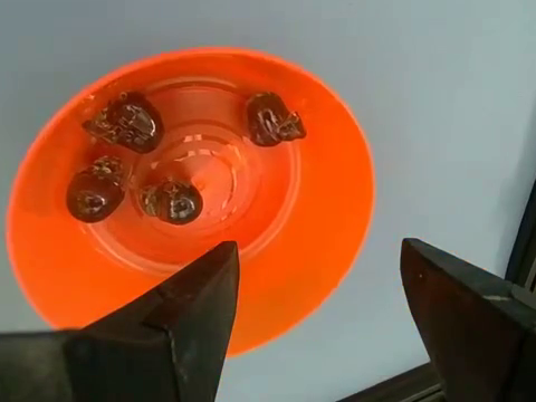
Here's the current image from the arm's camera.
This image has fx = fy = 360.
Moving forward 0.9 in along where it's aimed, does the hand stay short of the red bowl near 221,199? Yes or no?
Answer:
Yes
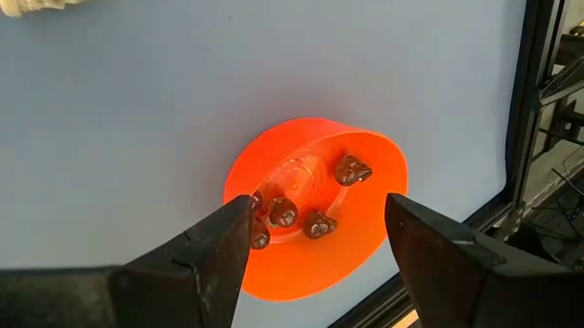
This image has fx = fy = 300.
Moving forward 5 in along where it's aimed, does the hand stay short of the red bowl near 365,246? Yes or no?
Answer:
No
